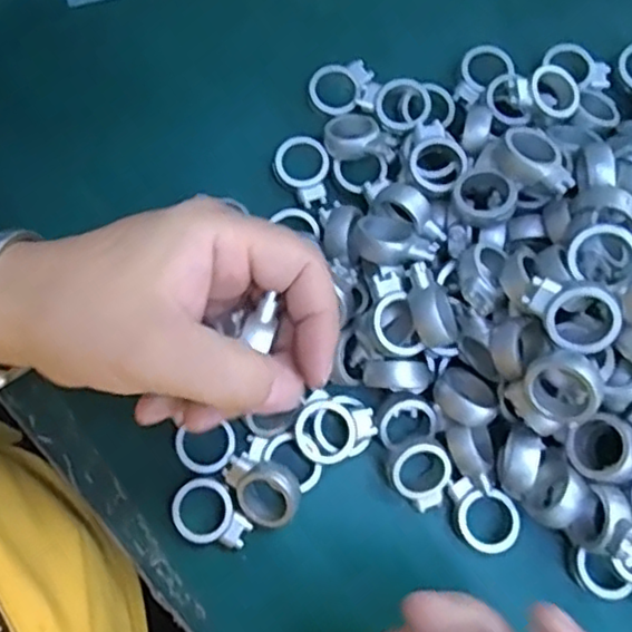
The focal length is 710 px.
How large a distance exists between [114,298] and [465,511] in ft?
0.60

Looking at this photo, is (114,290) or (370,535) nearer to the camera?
(114,290)

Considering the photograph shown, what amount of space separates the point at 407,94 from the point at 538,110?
2.37 inches

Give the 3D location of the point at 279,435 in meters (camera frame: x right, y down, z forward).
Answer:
(-0.017, 0.051, 0.315)

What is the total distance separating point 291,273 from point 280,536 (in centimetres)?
14.0

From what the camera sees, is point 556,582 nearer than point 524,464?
No

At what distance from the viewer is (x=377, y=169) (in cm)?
34.1

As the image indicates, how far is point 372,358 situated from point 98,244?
133 millimetres

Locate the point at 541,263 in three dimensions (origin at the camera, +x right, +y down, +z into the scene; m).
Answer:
(0.088, -0.021, 0.289)

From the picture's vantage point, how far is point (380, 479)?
326mm

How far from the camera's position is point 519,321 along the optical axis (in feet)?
0.95

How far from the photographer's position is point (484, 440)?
0.32m

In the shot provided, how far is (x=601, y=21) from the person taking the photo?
1.194 feet

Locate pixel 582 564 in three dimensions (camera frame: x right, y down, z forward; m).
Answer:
(0.110, 0.102, 0.320)

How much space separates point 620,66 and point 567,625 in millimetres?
260

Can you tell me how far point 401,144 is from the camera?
33.3 cm

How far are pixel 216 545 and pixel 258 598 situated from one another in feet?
0.10

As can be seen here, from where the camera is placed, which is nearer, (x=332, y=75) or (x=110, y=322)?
(x=110, y=322)

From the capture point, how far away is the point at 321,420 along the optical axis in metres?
0.32

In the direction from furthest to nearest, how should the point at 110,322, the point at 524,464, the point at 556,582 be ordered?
the point at 556,582 > the point at 524,464 > the point at 110,322

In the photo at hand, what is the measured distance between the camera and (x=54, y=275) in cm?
22.3

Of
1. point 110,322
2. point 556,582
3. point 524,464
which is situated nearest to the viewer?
point 110,322

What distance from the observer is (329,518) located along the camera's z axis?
1.063ft
